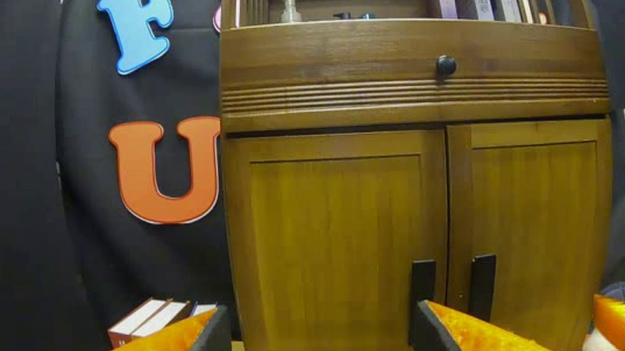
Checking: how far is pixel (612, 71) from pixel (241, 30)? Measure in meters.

1.299

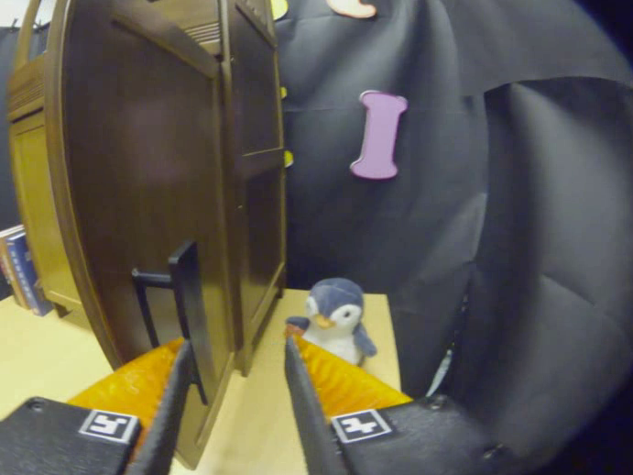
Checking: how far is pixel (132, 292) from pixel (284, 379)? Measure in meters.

0.451

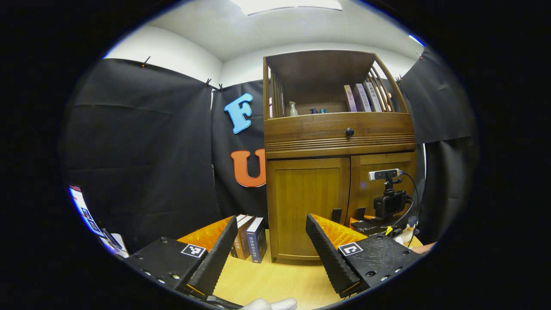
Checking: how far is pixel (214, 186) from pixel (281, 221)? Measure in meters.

0.701

